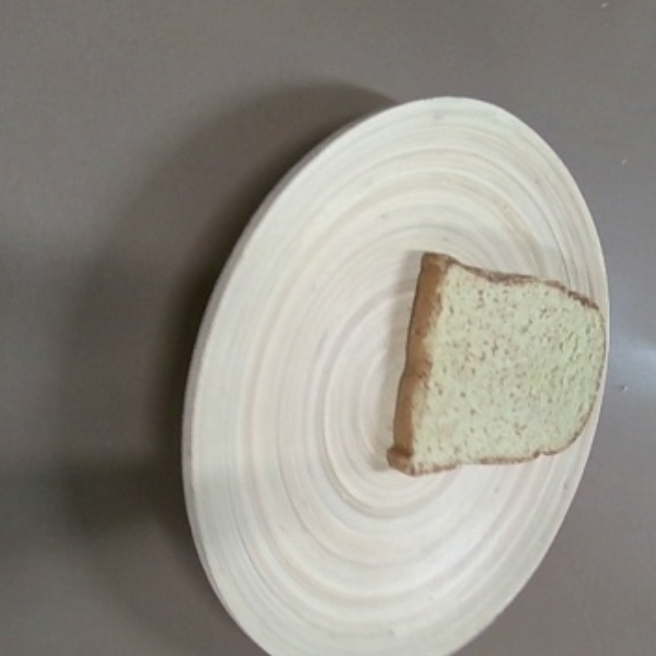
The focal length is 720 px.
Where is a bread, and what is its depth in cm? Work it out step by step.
Pixel: (500, 385)
Endpoints: (486, 463), (519, 276)
Span in pixels = √((519 - 486)² + (463 - 276)²) = 190 px
Physical span ≈ 10.8 cm
Depth = focal length × physical span / span in pixels = 720 × 10.8 / 190 = 40.9 cm
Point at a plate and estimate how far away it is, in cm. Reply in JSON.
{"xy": [363, 571], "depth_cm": 39.0}
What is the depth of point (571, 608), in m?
0.621
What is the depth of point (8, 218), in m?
0.247
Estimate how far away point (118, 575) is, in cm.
30.7
